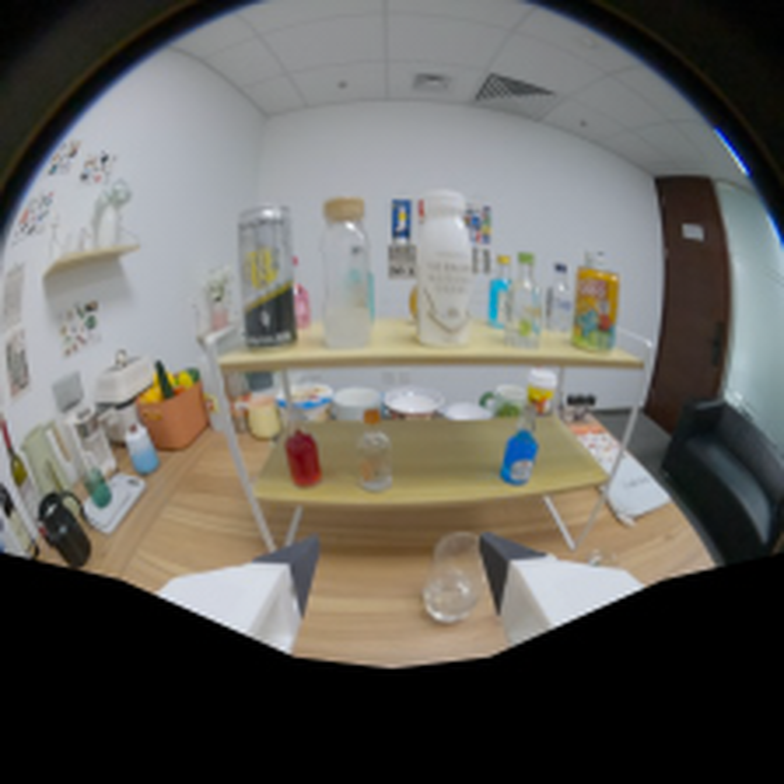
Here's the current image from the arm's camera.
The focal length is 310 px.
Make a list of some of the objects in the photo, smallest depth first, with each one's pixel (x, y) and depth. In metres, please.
- black and silver can: [264, 232], 0.233 m
- white bottle: [446, 246], 0.242 m
- yellow drink can: [596, 306], 0.262 m
- clear glass cup: [456, 582], 0.264 m
- small clear glass bottle: [526, 299], 0.266 m
- clear bottle with lid: [348, 320], 0.271 m
- small clear glass bottle: [372, 449], 0.326 m
- blue liquid bottle: [523, 446], 0.329 m
- red liquid bottle: [306, 470], 0.341 m
- white bottle: [561, 299], 0.356 m
- blue liquid bottle: [498, 288], 0.362 m
- orange basket: [169, 425], 0.629 m

